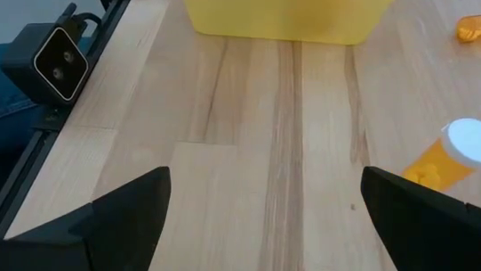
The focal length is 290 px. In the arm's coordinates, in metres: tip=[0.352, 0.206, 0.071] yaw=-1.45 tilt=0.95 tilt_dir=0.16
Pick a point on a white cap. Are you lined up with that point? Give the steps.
White cap: at (474, 144)
Spot straight below the gripper: (261, 232)
Offset right in the image ≈ 0.105 m
Offset up in the image ≈ 0.027 m
Image right, in the arm's axes = (cos(yaw), sin(yaw)) = (cos(-1.45), sin(-1.45)) = (0.121, -0.993)
Image up, in the arm's axes = (-sin(yaw), cos(yaw)) = (0.993, 0.121)
Move = offset right * image right + offset up * image up = 0.105 * (0.121, -0.993) + 0.027 * (0.993, 0.121) = (0.040, -0.101) m
New position = tip + move = (0.352, 0.206) + (0.040, -0.101) = (0.392, 0.105) m
Distance to move = sqrt(0.040^2 + (-0.101)^2) = 0.109 m
Lined up (within 0.02 m)? 0.109 >= 0.02, so no
